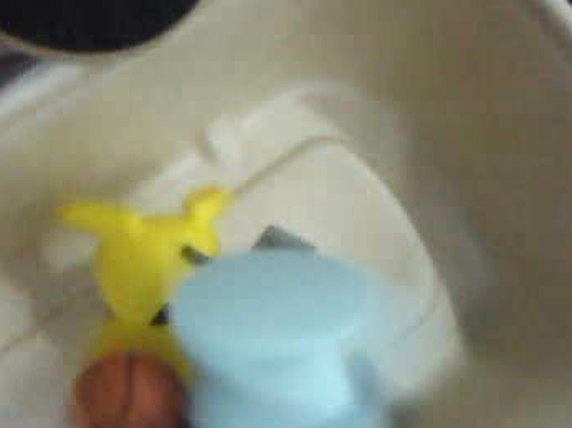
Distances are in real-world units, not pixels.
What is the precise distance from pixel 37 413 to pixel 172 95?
6.7cm

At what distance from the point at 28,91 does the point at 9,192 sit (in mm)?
25

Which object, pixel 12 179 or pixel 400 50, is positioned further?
pixel 400 50

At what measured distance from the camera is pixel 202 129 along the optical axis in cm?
15.6

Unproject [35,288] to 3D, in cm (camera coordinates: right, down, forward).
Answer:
(-4.9, 1.5, 15.0)

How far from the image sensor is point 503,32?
14.1 centimetres

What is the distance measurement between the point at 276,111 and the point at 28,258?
0.193 feet

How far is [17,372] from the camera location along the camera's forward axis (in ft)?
0.483

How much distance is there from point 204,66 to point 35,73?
0.111ft

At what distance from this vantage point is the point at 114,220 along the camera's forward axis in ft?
0.431

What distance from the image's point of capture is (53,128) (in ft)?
0.393

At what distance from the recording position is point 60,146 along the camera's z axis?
4.94 inches

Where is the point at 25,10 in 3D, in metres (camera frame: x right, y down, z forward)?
(-0.028, -0.022, 0.084)

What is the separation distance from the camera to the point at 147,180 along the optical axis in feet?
0.510

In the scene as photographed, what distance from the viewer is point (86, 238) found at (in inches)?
6.02

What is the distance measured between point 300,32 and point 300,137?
0.027m

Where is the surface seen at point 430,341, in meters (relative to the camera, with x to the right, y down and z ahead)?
(0.033, 0.029, 0.169)

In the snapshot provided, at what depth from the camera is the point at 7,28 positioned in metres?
0.084

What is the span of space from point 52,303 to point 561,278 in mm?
104

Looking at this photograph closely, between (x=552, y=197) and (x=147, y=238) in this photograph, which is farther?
(x=552, y=197)

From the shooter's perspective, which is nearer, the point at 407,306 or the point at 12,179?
the point at 12,179
